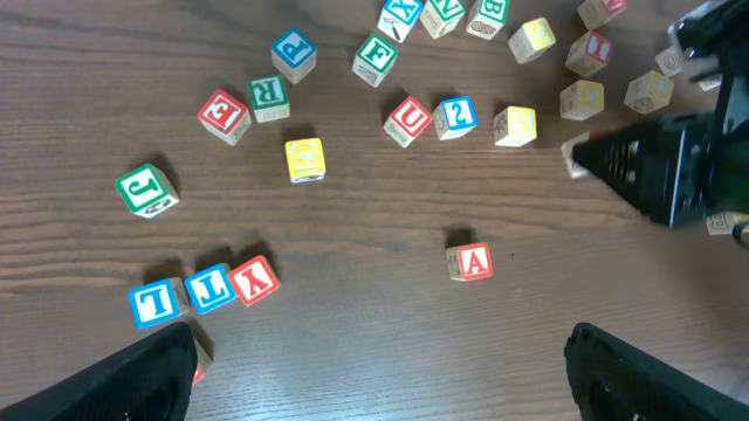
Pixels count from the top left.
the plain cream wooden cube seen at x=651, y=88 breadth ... 4.3 centimetres
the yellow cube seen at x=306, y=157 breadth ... 2.9 centimetres
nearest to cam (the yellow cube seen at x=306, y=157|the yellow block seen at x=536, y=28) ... the yellow cube
